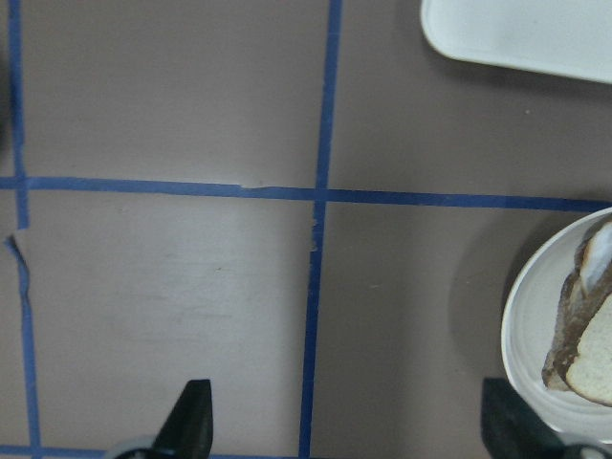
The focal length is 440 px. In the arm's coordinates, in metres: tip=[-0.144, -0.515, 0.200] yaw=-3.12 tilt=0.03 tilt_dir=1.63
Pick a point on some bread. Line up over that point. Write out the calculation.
Bread: pixel (587, 286)
Going straight down, the gripper lands at: (325, 264)
Gap right in the picture ≈ 0.205 m
Gap up in the picture ≈ -0.017 m
Picture right, in the arm's axes = (cos(yaw), sin(yaw)) = (cos(-3.12), sin(-3.12)) = (-1.000, -0.022)
Picture up, in the arm's axes = (-sin(yaw), cos(yaw)) = (0.022, -1.000)
Move = gap right · picture right + gap up · picture up = 0.205 · (-1.000, -0.022) + (-0.017) · (0.022, -1.000) = (-0.205, 0.012) m
New position = tip + move = (-0.144, -0.515) + (-0.205, 0.012) = (-0.349, -0.503) m
Length of the move = √((-0.205)² + 0.012²) = 0.205 m
Lined up to begin with (within 0.02 m)? 0.205 ≥ 0.02, so no
